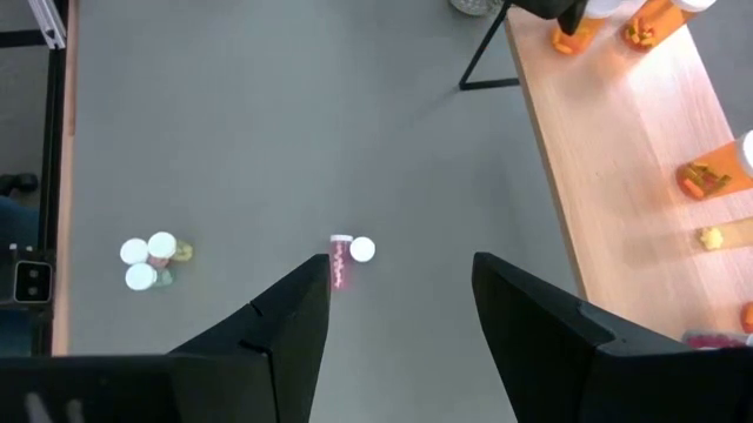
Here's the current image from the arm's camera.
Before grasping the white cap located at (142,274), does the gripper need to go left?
yep
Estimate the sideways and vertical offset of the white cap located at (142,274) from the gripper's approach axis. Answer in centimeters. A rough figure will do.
left 24 and down 14
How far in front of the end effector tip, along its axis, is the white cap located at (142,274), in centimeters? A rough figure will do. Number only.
24
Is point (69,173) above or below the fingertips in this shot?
above
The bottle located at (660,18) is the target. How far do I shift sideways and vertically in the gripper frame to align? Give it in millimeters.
right 257 and up 99
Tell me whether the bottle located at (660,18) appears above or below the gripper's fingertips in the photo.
above
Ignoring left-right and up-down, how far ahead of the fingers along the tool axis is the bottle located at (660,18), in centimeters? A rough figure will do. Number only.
30
